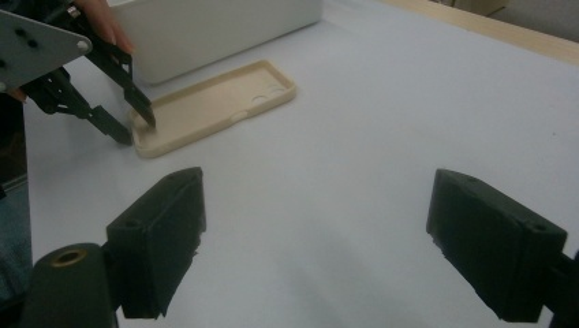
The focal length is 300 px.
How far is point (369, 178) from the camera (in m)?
0.231
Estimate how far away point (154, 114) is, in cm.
31.1
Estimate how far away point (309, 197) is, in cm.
22.4
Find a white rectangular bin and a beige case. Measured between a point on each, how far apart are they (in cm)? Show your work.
White rectangular bin: pixel (186, 33), depth ~ 32.8 cm
Beige case: pixel (204, 108), depth ~ 30.7 cm
Difference across the image ~ 9.2 cm
Depth difference = 32.8 - 30.7 = 2.1 cm
Straight-line distance = sqrt(difference across the image**2 + depth difference**2) = sqrt(9.2**2 + 2.1**2) = 9.4 cm
